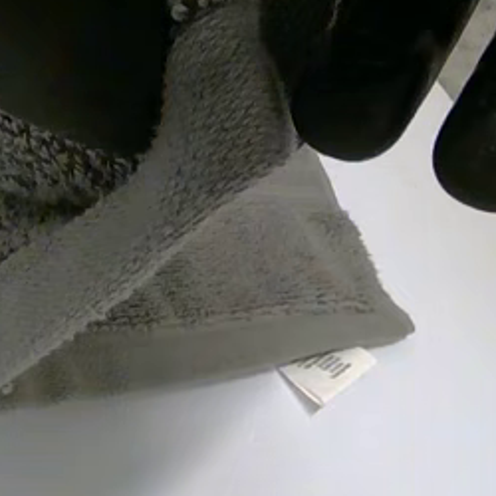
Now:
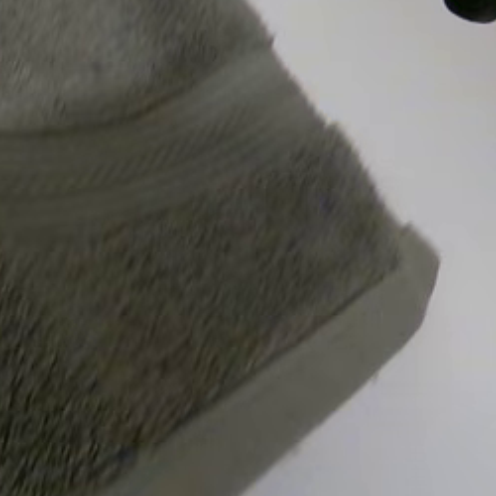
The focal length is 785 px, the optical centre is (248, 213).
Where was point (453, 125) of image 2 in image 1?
[421, 253]
